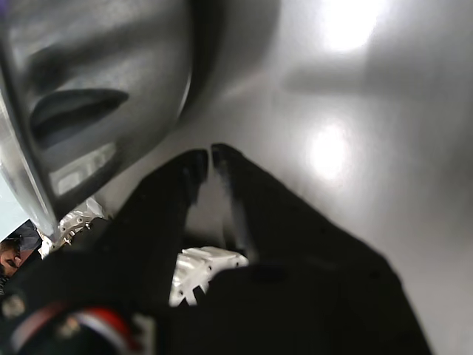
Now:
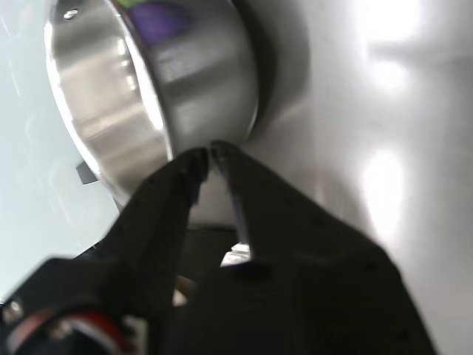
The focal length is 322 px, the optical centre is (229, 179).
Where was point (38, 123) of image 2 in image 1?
out of view
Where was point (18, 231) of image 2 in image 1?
out of view
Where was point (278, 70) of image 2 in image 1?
[228, 29]
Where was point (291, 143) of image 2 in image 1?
[239, 130]
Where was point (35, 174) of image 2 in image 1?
out of view
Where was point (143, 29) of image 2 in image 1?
out of view
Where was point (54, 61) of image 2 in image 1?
out of view
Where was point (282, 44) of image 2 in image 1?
out of view
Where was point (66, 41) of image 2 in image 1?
out of view
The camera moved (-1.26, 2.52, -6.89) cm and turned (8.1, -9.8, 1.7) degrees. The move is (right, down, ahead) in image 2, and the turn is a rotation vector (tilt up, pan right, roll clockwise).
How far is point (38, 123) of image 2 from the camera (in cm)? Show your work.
Same point in image 1: out of view, so can't triangulate
Estimated depth ≈ 46.4 cm
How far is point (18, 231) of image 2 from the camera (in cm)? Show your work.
Same point in image 1: out of view, so can't triangulate
Estimated depth ≈ 48.9 cm
